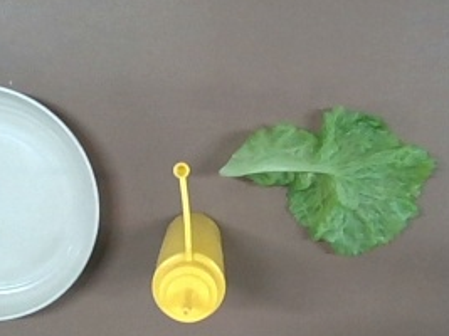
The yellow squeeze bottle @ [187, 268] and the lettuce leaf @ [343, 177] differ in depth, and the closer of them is the yellow squeeze bottle.
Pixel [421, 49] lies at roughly 54 cm from the camera.
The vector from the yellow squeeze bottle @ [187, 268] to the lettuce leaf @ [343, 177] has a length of 18 cm.
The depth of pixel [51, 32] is 54 cm.
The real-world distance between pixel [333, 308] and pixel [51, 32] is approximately 33 cm.
